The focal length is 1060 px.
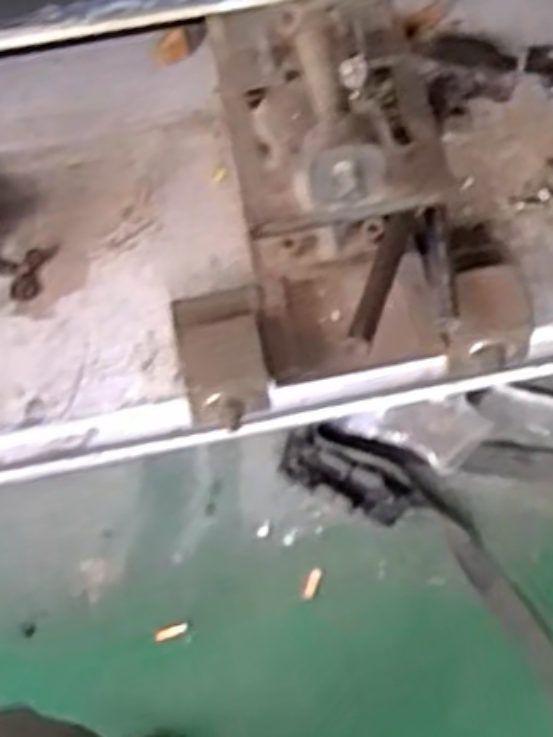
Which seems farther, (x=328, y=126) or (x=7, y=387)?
(x=7, y=387)

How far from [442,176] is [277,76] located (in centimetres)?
16.7

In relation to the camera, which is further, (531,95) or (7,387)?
(531,95)

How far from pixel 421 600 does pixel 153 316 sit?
23.63 inches

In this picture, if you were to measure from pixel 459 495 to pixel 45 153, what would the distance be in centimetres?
73.1

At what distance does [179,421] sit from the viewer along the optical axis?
1143mm

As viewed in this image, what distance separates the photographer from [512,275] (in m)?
0.999

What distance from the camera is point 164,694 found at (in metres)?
1.437

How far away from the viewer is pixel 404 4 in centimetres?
124.2

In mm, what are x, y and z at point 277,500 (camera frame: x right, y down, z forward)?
(2, 187, 1536)

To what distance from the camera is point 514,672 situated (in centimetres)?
138.6

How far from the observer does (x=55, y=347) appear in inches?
42.33

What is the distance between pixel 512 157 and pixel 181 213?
37.0 cm

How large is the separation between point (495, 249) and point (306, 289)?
195 millimetres

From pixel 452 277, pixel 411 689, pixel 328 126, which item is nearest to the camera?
pixel 328 126

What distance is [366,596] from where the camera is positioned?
4.769ft

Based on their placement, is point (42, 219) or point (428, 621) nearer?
point (42, 219)

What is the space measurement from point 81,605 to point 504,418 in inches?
25.80

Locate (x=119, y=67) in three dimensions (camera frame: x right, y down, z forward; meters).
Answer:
(-0.193, -0.367, 1.264)

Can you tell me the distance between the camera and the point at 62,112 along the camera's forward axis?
124.0 centimetres

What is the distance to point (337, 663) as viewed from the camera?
1.419 metres

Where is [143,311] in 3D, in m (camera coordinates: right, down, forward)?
(-0.138, -0.059, 1.093)

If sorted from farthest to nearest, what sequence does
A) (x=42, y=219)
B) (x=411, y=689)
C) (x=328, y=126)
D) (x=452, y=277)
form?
(x=411, y=689) > (x=42, y=219) > (x=452, y=277) > (x=328, y=126)
